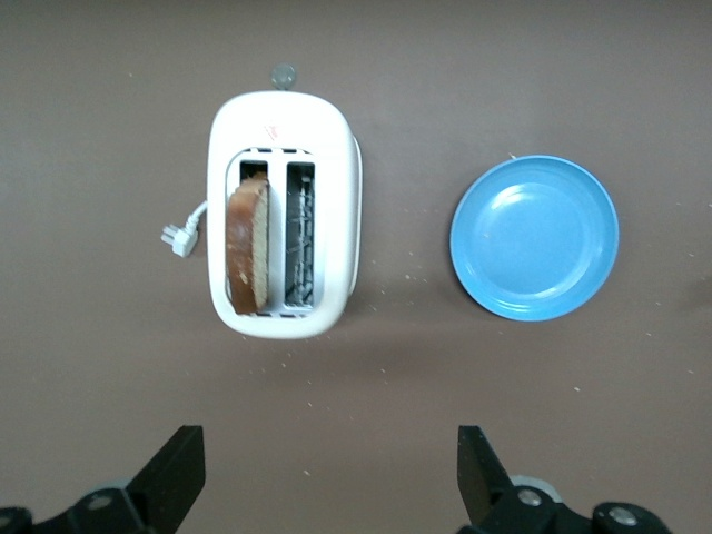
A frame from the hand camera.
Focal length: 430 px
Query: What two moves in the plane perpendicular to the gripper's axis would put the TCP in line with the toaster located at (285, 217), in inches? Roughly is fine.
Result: Left 2 inches / up 4 inches
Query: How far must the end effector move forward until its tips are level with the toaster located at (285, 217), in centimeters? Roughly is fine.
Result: ~23 centimeters
